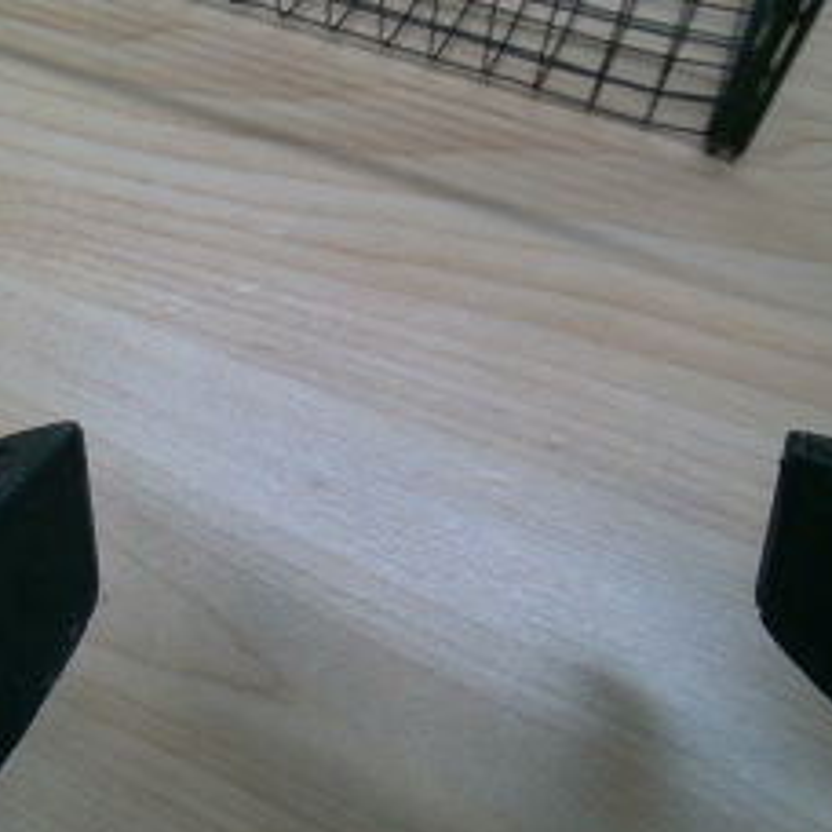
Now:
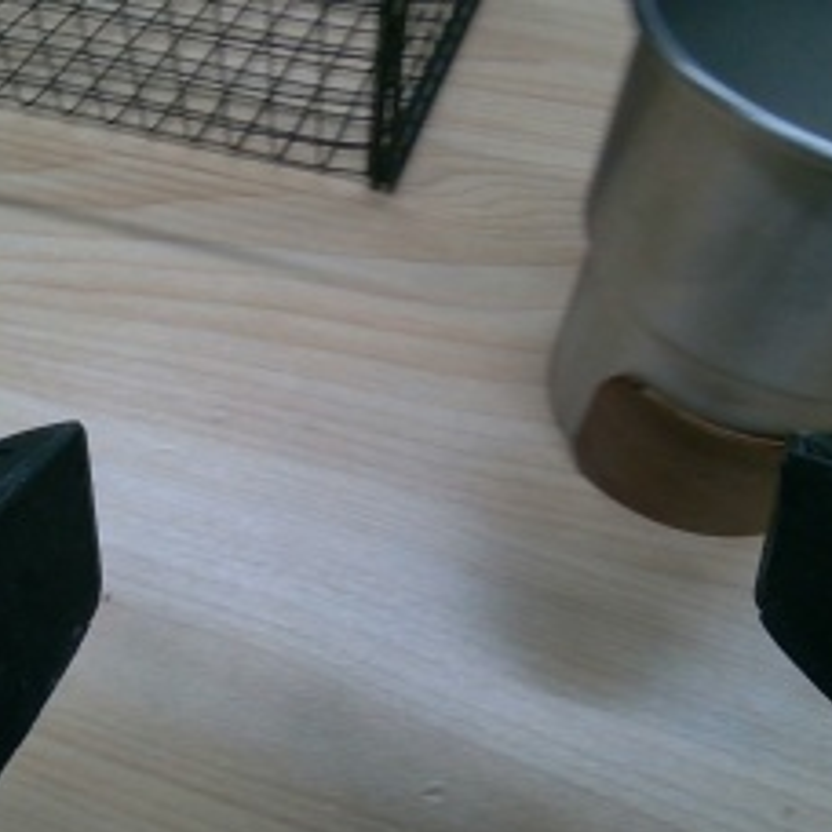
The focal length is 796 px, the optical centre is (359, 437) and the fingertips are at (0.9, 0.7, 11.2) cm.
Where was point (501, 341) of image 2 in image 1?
out of view
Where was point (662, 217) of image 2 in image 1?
out of view
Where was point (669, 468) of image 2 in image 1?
out of view
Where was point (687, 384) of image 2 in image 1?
out of view
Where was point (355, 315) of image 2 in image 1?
[709, 320]
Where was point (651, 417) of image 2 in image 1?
out of view
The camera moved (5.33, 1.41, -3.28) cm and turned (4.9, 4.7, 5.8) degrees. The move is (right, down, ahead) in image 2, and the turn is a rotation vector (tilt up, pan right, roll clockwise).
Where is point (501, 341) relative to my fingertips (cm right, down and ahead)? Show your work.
In image 1: out of view, so can't triangulate
Estimated depth ≈ 18.8 cm
Right of the camera = (x − centre x) × depth ÷ focal length = (501 − 359) × 18.8 ÷ 796 = 3.4 cm
Down from the camera = (y − centre y) × depth ÷ focal length = (341 − 437) × 18.8 ÷ 796 = -2.3 cm
From the fingertips = (right, down, depth) − fingertips = (3.4, -2.3, 18.8) − (0.9, 0.7, 11.2) = (2.5, -3.0, 7.6) cm
Would the fingertips close on that exact spot? no
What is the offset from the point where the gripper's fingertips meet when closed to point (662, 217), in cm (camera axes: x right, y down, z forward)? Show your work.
In image 1: out of view, so can't triangulate
Estimated depth ≈ 11.8 cm
Right of the camera = (x − centre x) × depth ÷ focal length = (662 − 359) × 11.8 ÷ 796 = 4.5 cm
Down from the camera = (y − centre y) × depth ÷ focal length = (217 − 437) × 11.8 ÷ 796 = -3.3 cm
From the fingertips = (right, down, depth) − fingertips = (4.5, -3.3, 11.8) − (0.9, 0.7, 11.2) = (3.6, -4.0, 0.6) cm
Would the fingertips close on that exact spot? no
